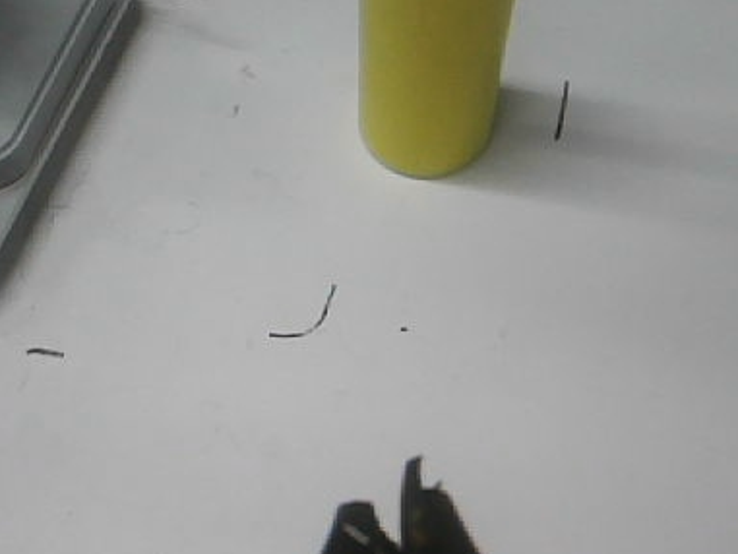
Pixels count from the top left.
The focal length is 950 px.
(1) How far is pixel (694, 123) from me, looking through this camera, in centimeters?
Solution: 47 centimeters
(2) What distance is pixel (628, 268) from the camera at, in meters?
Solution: 0.42 meters
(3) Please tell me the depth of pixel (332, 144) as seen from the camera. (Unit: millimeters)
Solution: 460 millimeters
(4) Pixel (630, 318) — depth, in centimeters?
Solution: 41 centimeters
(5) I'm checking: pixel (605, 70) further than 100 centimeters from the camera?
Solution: No
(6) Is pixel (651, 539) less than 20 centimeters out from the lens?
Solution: No
